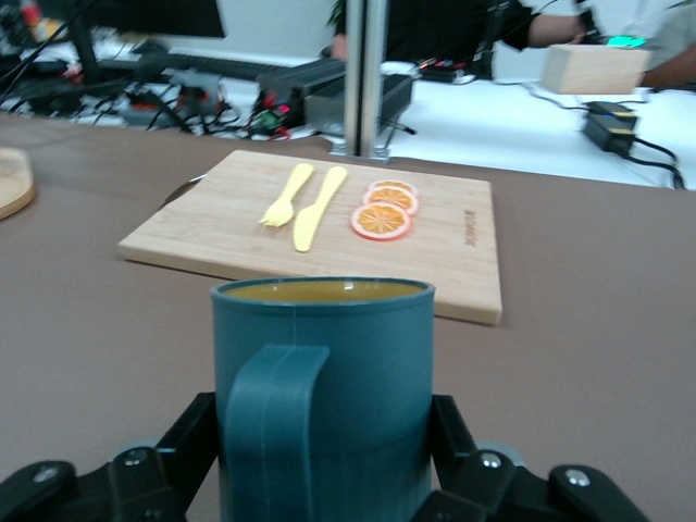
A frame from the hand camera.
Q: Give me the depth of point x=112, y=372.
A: 275 mm
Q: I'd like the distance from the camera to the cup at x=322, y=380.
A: 110 mm
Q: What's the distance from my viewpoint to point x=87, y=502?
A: 100 mm
